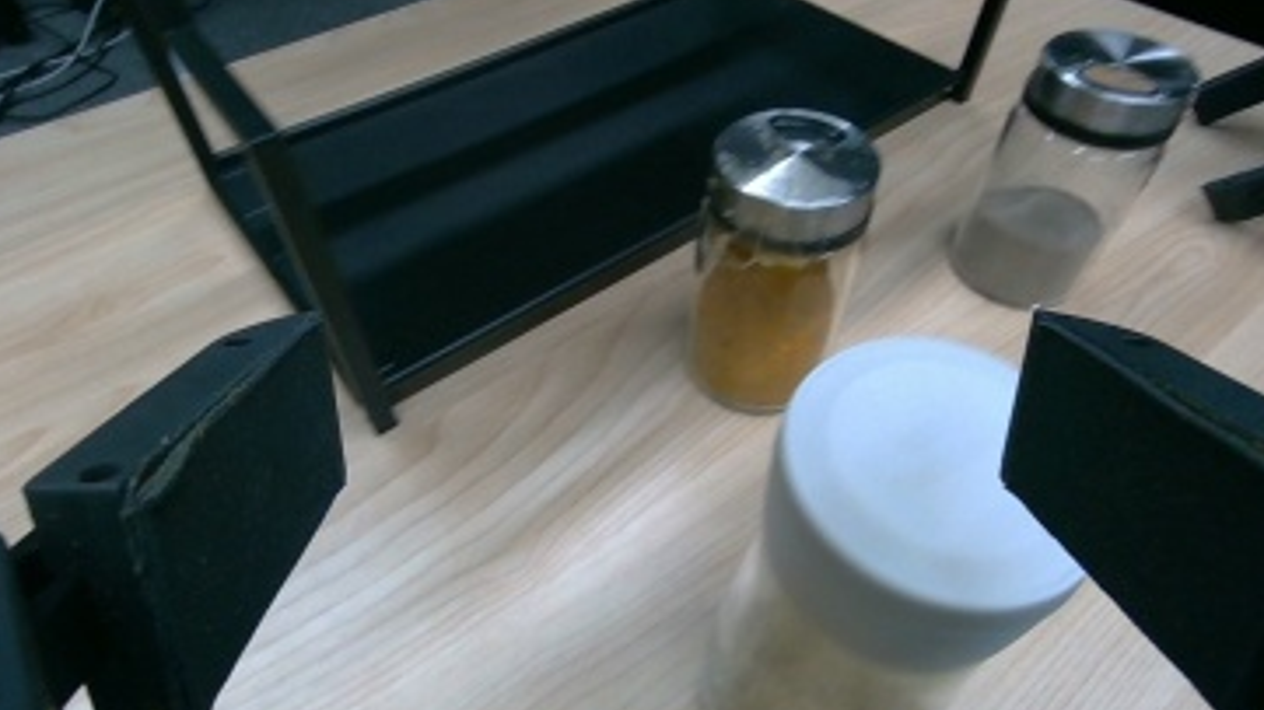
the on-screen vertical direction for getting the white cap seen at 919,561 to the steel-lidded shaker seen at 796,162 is up
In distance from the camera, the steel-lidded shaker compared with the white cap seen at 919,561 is farther.
